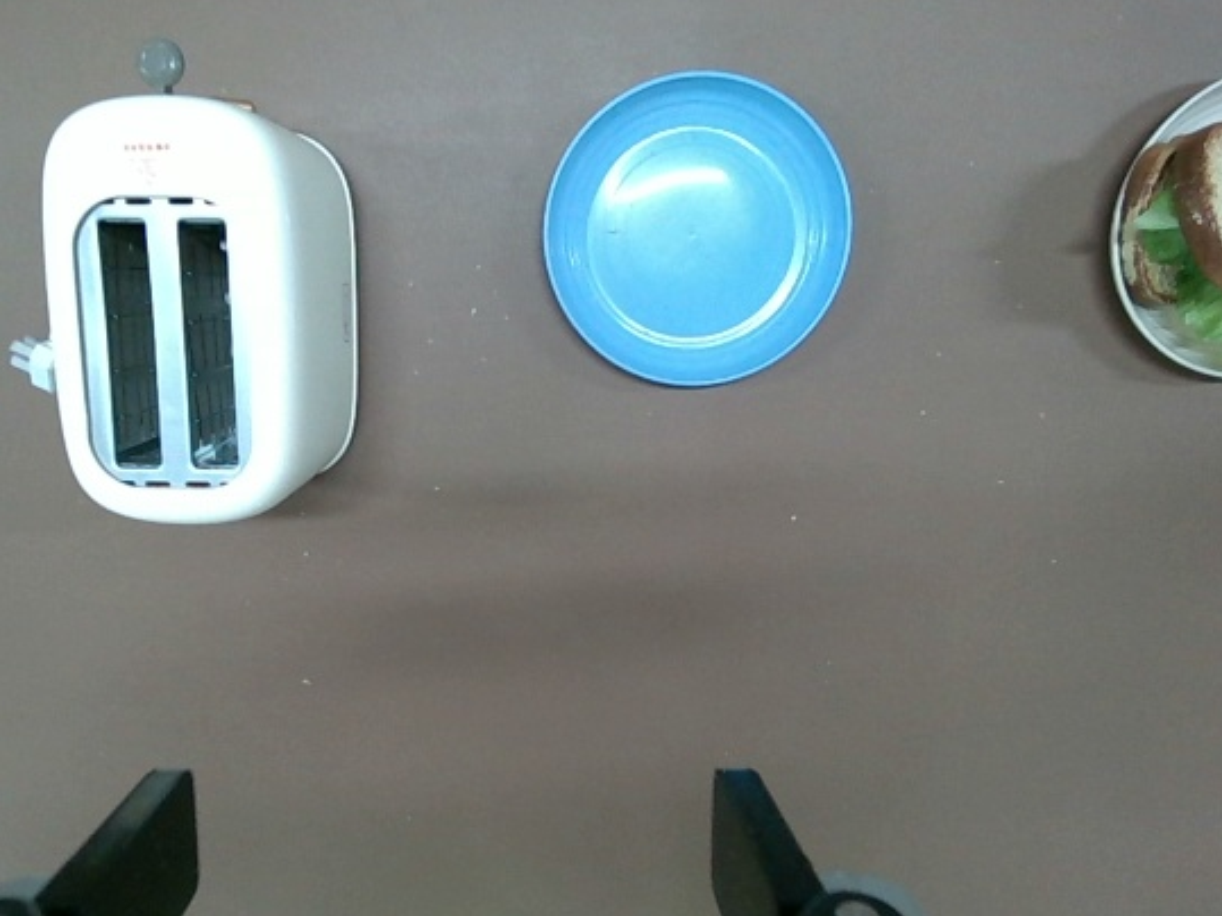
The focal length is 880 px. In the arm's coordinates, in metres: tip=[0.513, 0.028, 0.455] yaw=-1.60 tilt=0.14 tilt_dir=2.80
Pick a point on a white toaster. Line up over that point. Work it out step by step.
White toaster: pixel (200, 309)
Where the gripper would land: (528, 396)
Gap right in the picture ≈ -0.170 m
Gap up in the picture ≈ 0.073 m
Picture right, in the arm's axes = (cos(yaw), sin(yaw)) = (cos(-1.60), sin(-1.60)) = (-0.029, -1.000)
Picture up, in the arm's axes = (-sin(yaw), cos(yaw)) = (1.000, -0.029)
Move = gap right × picture right + gap up × picture up = -0.170 × (-0.029, -1.000) + 0.073 × (1.000, -0.029) = (0.078, 0.168) m
New position = tip + move = (0.513, 0.028) + (0.078, 0.168) = (0.591, 0.196) m
Length of the move = √(0.078² + 0.168²) = 0.185 m
Lined up already (within 0.02 m)? 0.185 ≥ 0.02, so no
